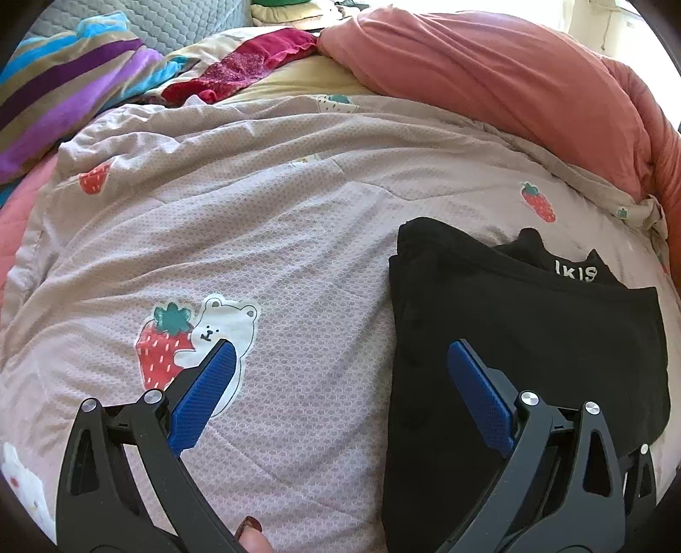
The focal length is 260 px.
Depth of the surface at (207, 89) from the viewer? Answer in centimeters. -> It's about 36 cm away.
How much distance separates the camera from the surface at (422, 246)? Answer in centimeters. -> 16 cm.
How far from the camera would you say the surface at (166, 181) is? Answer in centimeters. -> The camera is 23 cm from the surface at (166, 181).
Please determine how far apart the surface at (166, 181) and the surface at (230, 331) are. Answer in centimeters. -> Close to 19 cm.
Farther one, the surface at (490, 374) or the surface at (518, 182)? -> My answer is the surface at (518, 182).
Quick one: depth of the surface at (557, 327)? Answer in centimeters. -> About 16 cm.
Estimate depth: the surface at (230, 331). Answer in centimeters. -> About 16 cm from the camera.
